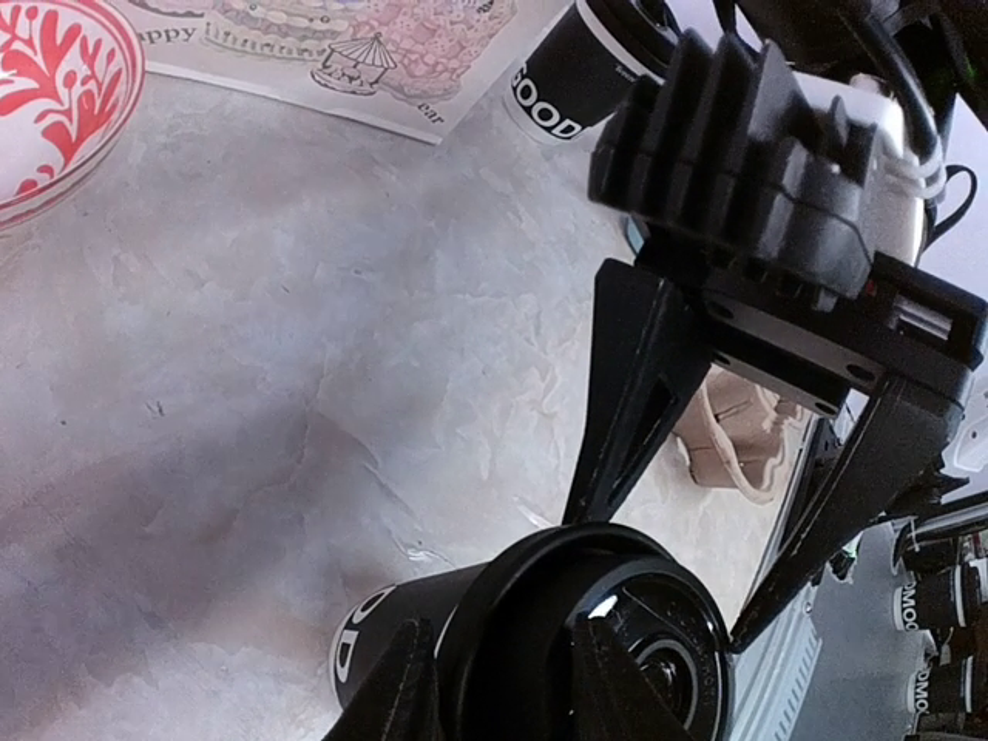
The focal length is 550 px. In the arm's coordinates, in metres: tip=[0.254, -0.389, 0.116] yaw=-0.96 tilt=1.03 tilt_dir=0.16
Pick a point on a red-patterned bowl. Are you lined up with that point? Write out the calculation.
Red-patterned bowl: pixel (70, 53)
Spot straight below the gripper: (502, 641)
Offset right in the picture: about -0.152 m
Offset up in the picture: about 0.184 m
Picture right, in the arm's axes = (cos(yaw), sin(yaw)) = (cos(-0.96), sin(-0.96)) = (0.574, -0.819)
Picture up, in the arm's axes = (-sin(yaw), cos(yaw)) = (0.819, 0.574)
Move = offset right * picture right + offset up * picture up = -0.152 * (0.574, -0.819) + 0.184 * (0.819, 0.574) = (0.063, 0.230) m
New position = tip + move = (0.254, -0.389) + (0.063, 0.230) = (0.317, -0.159) m
Length of the move = sqrt(0.063^2 + 0.230^2) = 0.238 m
Lined up (within 0.02 m)? 0.238 >= 0.02, so no
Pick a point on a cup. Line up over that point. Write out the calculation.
Cup: pixel (609, 42)
Spot straight below the gripper: (502, 641)
Offset right in the picture: about 0.100 m
Offset up in the picture: about 0.303 m
Picture right, in the arm's axes = (cos(yaw), sin(yaw)) = (cos(-0.96), sin(-0.96)) = (0.574, -0.819)
Picture up, in the arm's axes = (-sin(yaw), cos(yaw)) = (0.819, 0.574)
Move = offset right * picture right + offset up * picture up = 0.100 * (0.574, -0.819) + 0.303 * (0.819, 0.574) = (0.306, 0.092) m
New position = tip + move = (0.254, -0.389) + (0.306, 0.092) = (0.560, -0.297) m
Length of the move = sqrt(0.306^2 + 0.092^2) = 0.320 m
Lined up already (within 0.02 m)? 0.320 >= 0.02, so no
